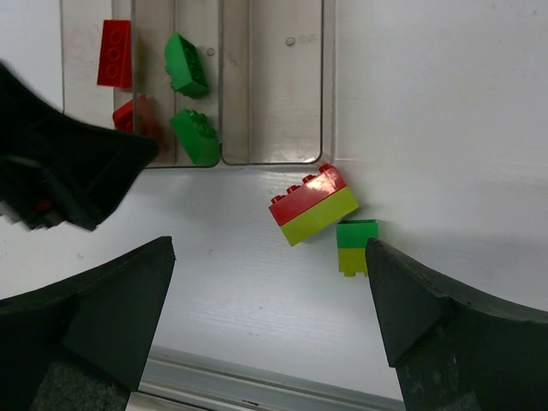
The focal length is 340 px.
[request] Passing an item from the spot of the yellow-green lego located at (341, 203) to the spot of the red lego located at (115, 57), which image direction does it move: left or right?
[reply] Left
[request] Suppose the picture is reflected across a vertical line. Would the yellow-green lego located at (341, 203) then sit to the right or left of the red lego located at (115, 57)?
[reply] Left
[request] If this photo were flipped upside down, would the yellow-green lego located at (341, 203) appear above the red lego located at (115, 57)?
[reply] Yes
